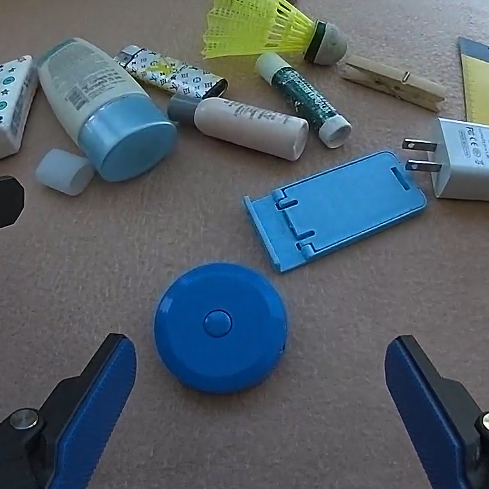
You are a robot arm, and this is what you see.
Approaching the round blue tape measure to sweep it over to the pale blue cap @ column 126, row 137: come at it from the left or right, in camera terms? right
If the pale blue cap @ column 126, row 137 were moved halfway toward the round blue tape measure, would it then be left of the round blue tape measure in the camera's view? yes
